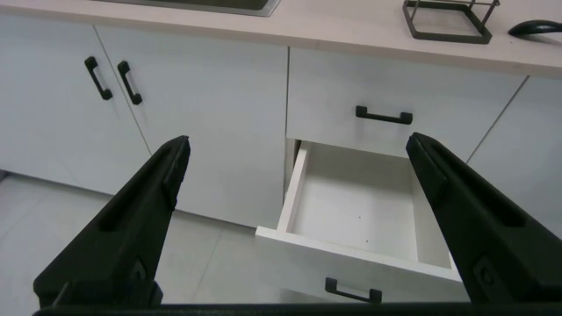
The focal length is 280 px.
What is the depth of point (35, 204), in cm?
111.8
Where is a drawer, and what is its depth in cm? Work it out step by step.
Location: (455, 99)
Opposite edges: (289, 95), (494, 120)
Apparent size = √((494 − 289)² + (120 − 95)²) = 207 px
True size ≈ 36.9 cm
Depth = focal length × true size / apparent size = 280 × 36.9 / 207 = 49.9 cm
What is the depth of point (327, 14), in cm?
53.1
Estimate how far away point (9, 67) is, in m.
0.676
